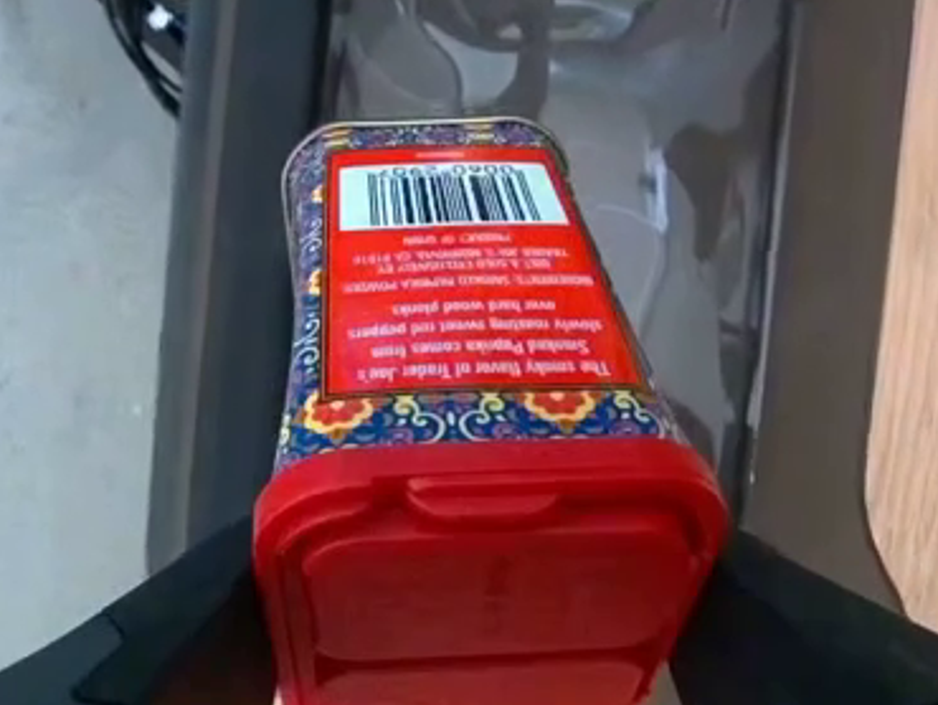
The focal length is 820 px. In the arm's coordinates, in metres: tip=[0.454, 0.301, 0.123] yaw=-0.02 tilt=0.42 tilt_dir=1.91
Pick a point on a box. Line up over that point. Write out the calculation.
Box: at (467, 429)
Spot straight below the gripper: (475, 554)
Error right in the picture: about 0.002 m
Error up in the picture: about 0.016 m
Picture right, in the arm's axes = (cos(yaw), sin(yaw)) = (cos(-0.02), sin(-0.02)) = (1.000, -0.020)
Picture up, in the arm's axes = (-sin(yaw), cos(yaw)) = (0.020, 1.000)
Move = error right * picture right + error up * picture up = 0.002 * (1.000, -0.020) + 0.016 * (0.020, 1.000) = (0.002, 0.016) m
New position = tip + move = (0.454, 0.301) + (0.002, 0.016) = (0.456, 0.317) m
Length of the move = sqrt(0.002^2 + 0.016^2) = 0.016 m
Lined up before the move (within 0.02 m)? 0.016 < 0.02, so yes
